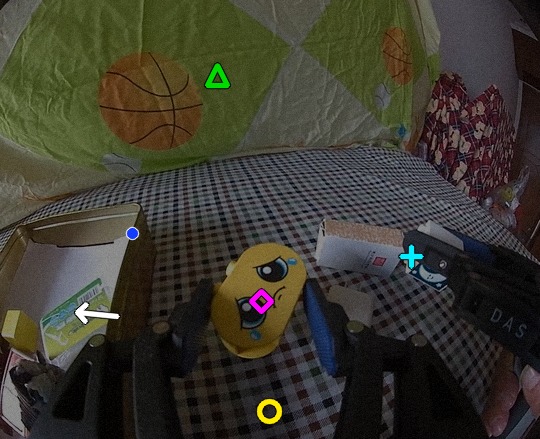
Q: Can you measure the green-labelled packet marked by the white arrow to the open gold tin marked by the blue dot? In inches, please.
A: 3.0 inches
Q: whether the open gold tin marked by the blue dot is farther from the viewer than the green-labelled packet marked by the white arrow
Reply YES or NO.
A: YES
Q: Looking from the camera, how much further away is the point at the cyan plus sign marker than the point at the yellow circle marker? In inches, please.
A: 1.0 inches
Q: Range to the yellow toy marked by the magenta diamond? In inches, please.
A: 4.0 inches
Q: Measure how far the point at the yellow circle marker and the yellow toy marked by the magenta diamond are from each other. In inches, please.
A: 3.0 inches
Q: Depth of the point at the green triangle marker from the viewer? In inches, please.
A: 10.8 inches
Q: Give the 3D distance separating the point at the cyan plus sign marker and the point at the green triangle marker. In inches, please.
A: 12.8 inches
